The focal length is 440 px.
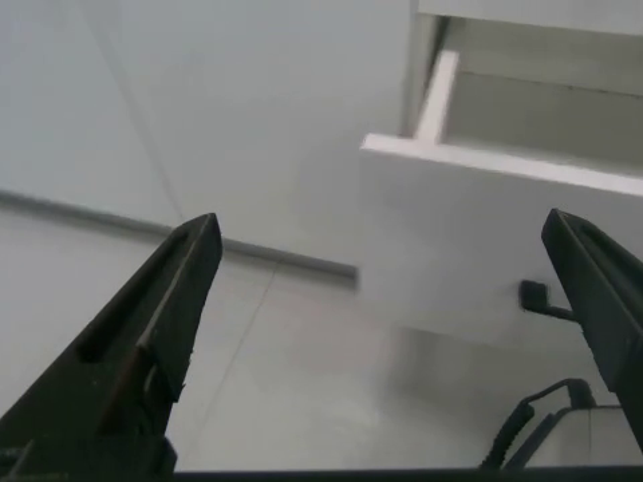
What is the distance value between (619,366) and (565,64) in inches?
25.48

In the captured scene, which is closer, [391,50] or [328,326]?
[391,50]

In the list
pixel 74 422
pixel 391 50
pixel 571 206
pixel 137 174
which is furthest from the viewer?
pixel 137 174

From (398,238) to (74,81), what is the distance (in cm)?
52.6

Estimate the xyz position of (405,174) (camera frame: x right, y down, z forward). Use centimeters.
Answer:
(5.8, -4.6, 30.1)

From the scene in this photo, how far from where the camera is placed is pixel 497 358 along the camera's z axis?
0.716 metres

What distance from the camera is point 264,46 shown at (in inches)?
19.32

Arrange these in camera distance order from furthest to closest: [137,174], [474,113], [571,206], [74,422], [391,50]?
[137,174]
[474,113]
[391,50]
[571,206]
[74,422]

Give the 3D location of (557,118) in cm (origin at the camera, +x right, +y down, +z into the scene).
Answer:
(32.3, -16.8, 57.8)

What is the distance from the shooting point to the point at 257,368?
73.0 centimetres

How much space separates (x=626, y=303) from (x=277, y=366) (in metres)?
0.682

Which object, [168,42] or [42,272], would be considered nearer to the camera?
[168,42]

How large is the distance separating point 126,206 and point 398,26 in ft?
1.897

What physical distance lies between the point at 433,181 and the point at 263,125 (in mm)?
334

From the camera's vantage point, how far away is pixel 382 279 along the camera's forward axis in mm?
389

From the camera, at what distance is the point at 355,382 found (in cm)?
70.5

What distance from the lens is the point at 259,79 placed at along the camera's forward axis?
1.722ft

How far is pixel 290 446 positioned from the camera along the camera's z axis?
25.62 inches

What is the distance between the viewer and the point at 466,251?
1.094ft

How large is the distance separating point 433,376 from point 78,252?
0.725 m

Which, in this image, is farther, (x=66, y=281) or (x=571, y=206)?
(x=66, y=281)

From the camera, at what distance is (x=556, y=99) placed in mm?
603

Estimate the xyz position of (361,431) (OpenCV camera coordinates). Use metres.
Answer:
(0.059, 0.288, 0.654)
